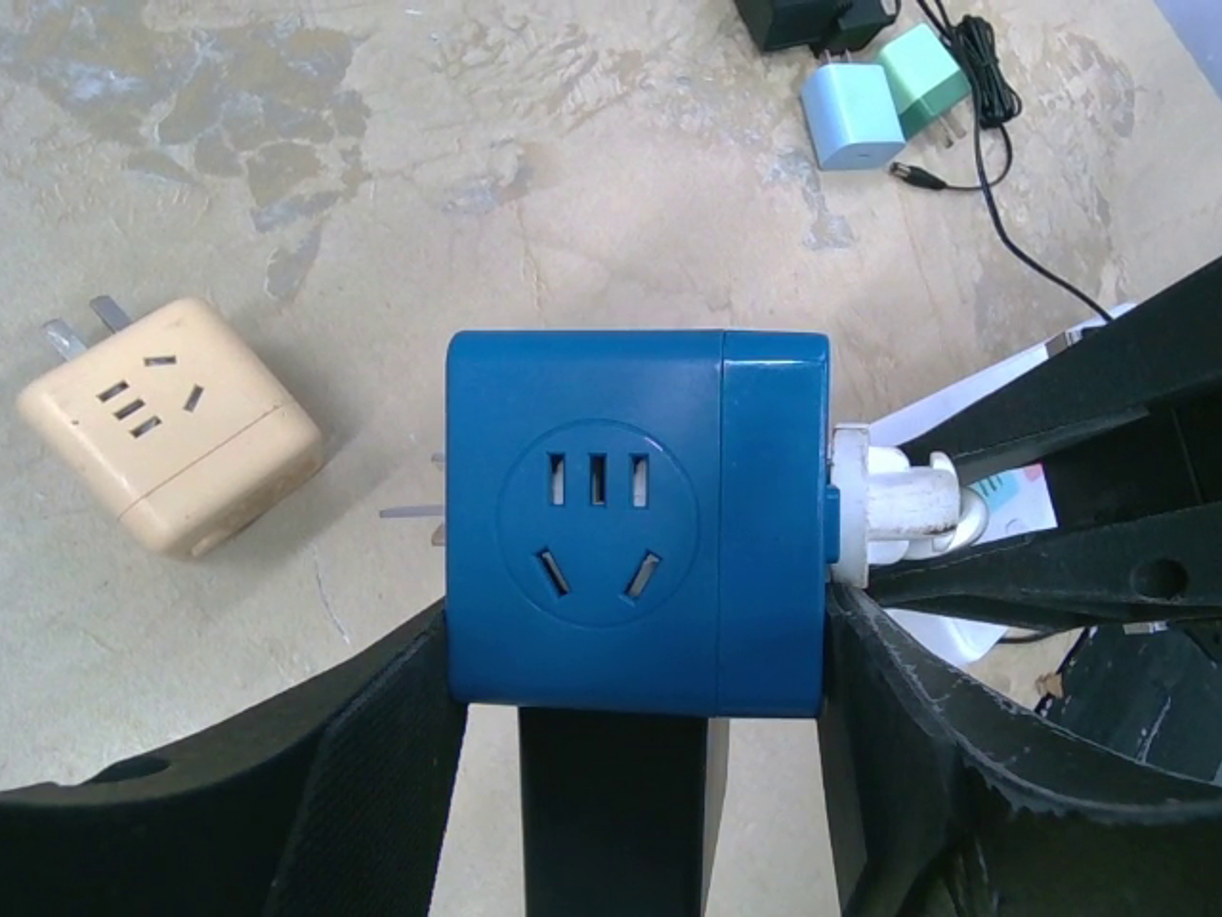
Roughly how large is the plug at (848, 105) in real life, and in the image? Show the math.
Actual span ≈ 5.2 cm
Edges: (837, 61), (866, 168)
Span in pixels = √((866 - 837)² + (168 - 61)²) = 111 px
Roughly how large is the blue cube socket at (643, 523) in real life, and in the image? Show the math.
Actual span ≈ 5.7 cm
Edges: (447, 523), (829, 523)
Span in pixels = 829 - 447 = 382 px
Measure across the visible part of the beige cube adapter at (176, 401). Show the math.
Actual span ≈ 5.5 cm
Edges: (88, 482), (241, 343)
Span in pixels = √((241 - 88)² + (482 - 343)²) = 207 px
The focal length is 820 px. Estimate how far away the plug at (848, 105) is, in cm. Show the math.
Depth = focal length · actual span / span in pixels = 820 · 5.2 / 111 = 38.4 cm
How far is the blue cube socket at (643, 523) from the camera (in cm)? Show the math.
Depth = focal length · actual span / span in pixels = 820 · 5.7 / 382 = 12.2 cm
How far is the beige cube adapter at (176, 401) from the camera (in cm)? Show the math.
Depth = focal length · actual span / span in pixels = 820 · 5.5 / 207 = 21.8 cm
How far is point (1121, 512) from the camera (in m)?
0.184
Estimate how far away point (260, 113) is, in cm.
30.7
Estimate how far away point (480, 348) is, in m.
0.123
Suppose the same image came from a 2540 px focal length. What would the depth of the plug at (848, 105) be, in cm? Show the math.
Depth = focal length · actual span / span in pixels = 2540 · 5.2 / 111 = 119.0 cm
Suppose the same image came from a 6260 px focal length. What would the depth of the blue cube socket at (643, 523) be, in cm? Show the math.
Depth = focal length · actual span / span in pixels = 6260 · 5.7 / 382 = 93.4 cm
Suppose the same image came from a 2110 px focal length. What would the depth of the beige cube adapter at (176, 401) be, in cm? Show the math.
Depth = focal length · actual span / span in pixels = 2110 · 5.5 / 207 = 56.1 cm
